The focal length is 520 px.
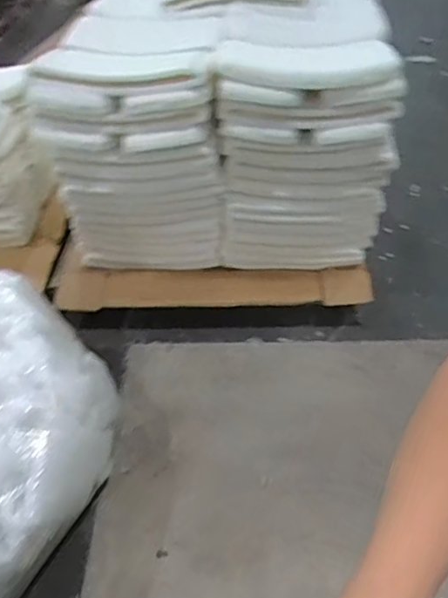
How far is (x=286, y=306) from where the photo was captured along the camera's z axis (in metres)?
1.637

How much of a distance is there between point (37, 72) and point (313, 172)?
0.745 m

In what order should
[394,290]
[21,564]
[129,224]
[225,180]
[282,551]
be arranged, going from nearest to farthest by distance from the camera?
[21,564] < [282,551] < [225,180] < [129,224] < [394,290]

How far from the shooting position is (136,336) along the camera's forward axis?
1.651 m

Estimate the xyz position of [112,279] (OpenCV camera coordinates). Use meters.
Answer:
(-0.365, -0.064, 1.699)

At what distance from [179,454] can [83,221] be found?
723mm

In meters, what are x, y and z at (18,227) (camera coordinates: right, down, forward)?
(-0.687, -0.241, 1.744)

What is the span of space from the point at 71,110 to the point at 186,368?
31.02 inches

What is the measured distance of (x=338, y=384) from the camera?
5.067ft

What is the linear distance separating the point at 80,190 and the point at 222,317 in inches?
22.76

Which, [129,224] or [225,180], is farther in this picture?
[129,224]

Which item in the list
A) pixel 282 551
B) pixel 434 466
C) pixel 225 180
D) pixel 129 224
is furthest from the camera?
pixel 129 224

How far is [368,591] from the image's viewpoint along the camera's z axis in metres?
0.310

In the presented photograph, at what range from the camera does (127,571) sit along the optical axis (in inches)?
48.51

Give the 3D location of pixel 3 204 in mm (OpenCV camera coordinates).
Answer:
(-719, -309, 1700)

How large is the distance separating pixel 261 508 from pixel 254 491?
47 mm

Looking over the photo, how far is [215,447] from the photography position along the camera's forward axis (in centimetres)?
141.8

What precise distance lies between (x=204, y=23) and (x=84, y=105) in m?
0.522

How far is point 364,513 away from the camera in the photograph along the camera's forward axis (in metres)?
1.314

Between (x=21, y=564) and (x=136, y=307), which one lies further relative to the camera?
(x=136, y=307)

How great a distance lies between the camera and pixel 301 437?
4.785ft

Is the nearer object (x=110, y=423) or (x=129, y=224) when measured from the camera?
(x=110, y=423)

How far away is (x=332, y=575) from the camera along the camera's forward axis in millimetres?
1210
